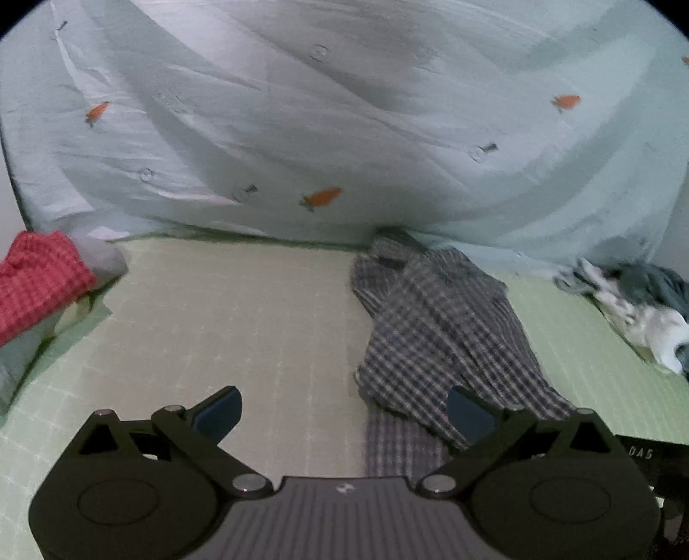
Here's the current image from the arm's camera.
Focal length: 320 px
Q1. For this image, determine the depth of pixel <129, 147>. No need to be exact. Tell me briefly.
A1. Roughly 421 millimeters.

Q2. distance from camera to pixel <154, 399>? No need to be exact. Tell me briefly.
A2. It's roughly 306 millimeters from the lens.

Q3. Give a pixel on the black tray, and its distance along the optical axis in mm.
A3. This image doesn't seem to have a black tray in it.

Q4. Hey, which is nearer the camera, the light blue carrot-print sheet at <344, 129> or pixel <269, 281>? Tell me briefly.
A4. The light blue carrot-print sheet at <344, 129> sits closer.

